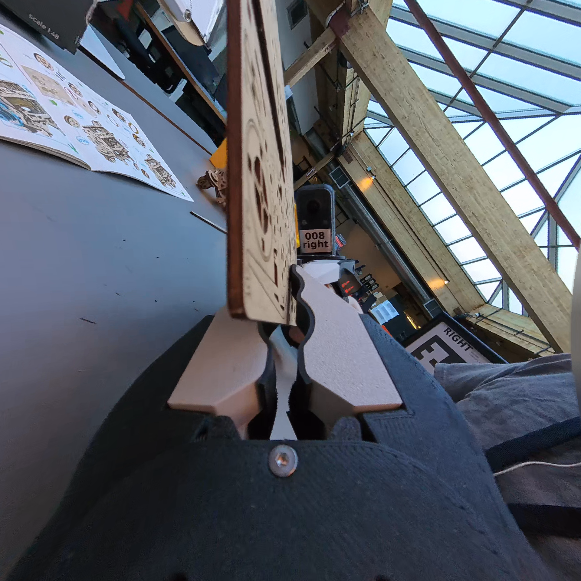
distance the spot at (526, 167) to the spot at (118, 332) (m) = 5.22
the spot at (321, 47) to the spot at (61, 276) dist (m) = 5.38
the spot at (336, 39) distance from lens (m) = 3.90
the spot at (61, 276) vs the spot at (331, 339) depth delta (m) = 0.04
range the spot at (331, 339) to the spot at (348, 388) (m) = 0.02
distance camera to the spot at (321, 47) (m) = 3.85
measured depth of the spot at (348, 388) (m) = 0.07
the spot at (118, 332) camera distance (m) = 0.13
